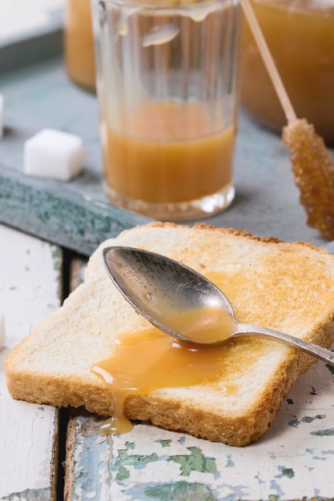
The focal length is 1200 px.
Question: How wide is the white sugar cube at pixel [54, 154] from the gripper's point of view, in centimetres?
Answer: 1.9 centimetres.

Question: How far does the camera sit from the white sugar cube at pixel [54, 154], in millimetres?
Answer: 460 millimetres.

